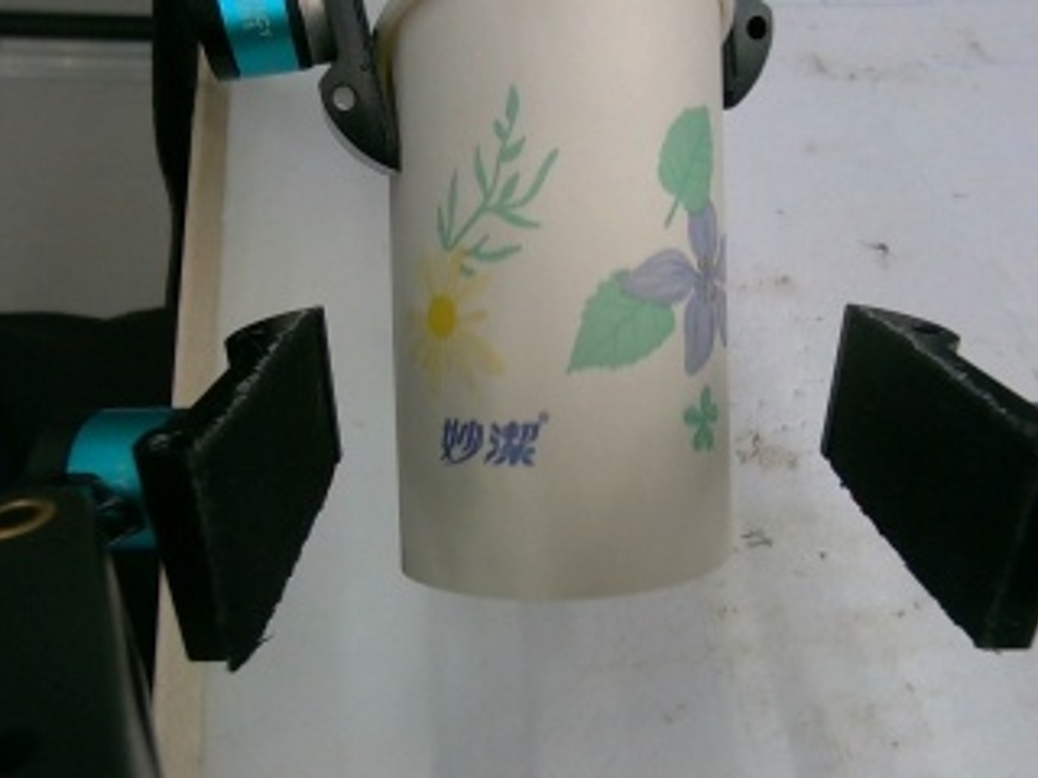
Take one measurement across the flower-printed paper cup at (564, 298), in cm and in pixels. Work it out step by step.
Real size: about 4.7 cm
Opposite edges: (394, 298), (724, 298)
Apparent size = 724 - 394 = 330 px
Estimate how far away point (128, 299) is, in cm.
93.4
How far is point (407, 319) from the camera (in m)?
0.101
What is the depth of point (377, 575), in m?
0.201
